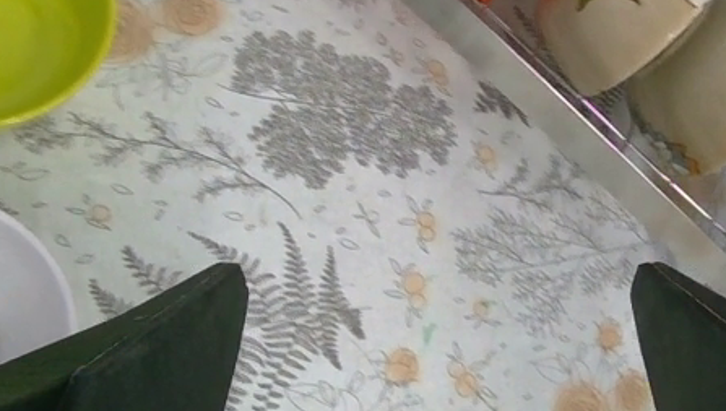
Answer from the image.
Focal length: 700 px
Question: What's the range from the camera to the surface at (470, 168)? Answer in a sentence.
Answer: The image puts the surface at (470, 168) at a depth of 408 mm.

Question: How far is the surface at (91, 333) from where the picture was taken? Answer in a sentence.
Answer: The distance from the camera to the surface at (91, 333) is 107 mm.

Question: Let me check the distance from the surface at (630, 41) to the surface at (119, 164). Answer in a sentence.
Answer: From the surface at (630, 41) to the surface at (119, 164) it is 250 mm.

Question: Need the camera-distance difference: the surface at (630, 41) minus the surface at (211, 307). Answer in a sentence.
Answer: The depth of the surface at (630, 41) exceeds that of the surface at (211, 307) by 194 mm.

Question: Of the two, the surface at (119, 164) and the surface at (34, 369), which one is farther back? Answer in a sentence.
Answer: Of the two, the surface at (119, 164) and the surface at (34, 369), the farther is the surface at (119, 164).

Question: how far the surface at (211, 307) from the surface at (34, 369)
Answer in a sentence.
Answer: The distance of the surface at (211, 307) from the surface at (34, 369) is about 41 mm.

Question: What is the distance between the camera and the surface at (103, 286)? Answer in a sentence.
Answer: The surface at (103, 286) sits 321 mm from the camera.

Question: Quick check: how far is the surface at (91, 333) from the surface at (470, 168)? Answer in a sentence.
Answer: From the surface at (91, 333) to the surface at (470, 168) it is 320 mm.

